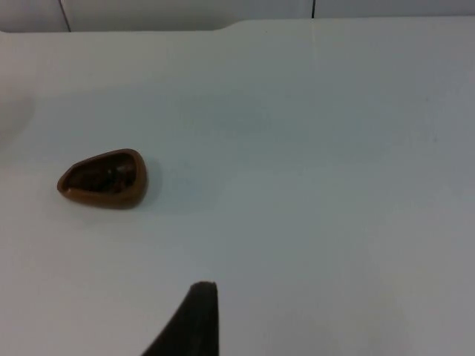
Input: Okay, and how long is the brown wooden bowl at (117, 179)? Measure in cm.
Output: Probably 9.4 cm.
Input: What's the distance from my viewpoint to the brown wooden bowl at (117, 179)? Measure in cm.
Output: Around 50.7 cm.
